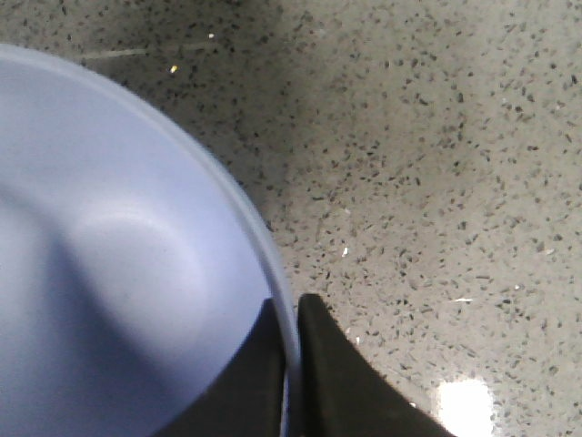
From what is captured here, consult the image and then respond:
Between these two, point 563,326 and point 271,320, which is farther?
point 563,326

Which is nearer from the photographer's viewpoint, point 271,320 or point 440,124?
point 271,320

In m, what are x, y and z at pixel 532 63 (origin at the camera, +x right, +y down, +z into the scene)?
(0.085, -0.052, 0.160)

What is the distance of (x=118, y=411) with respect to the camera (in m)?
0.141

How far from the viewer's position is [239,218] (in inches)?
4.56

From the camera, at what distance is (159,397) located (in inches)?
5.54

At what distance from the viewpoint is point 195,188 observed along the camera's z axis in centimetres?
12.5

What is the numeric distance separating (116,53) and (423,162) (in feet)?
0.411

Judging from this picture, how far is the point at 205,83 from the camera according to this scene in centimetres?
17.2

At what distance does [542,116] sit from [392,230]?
6.7 cm

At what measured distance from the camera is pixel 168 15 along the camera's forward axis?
0.173m

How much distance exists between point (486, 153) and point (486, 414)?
9.7cm

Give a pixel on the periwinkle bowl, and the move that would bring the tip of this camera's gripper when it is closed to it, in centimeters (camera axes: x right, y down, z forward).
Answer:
(110, 255), offset (-6.0, -1.7, 2.8)

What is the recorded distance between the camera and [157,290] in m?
0.145

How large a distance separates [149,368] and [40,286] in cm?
4.4

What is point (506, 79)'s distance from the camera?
0.161 metres

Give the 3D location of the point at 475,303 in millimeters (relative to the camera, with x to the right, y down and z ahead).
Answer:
(67, 35, 166)

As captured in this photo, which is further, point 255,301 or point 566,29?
point 566,29
